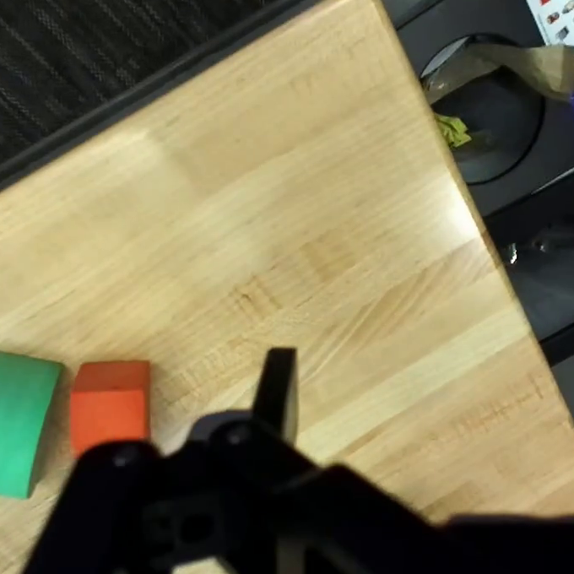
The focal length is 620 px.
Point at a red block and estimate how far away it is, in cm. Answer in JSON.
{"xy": [110, 409], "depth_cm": 31.7}
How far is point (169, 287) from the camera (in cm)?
34.3
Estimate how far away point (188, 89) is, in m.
0.31
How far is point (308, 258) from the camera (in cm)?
35.5
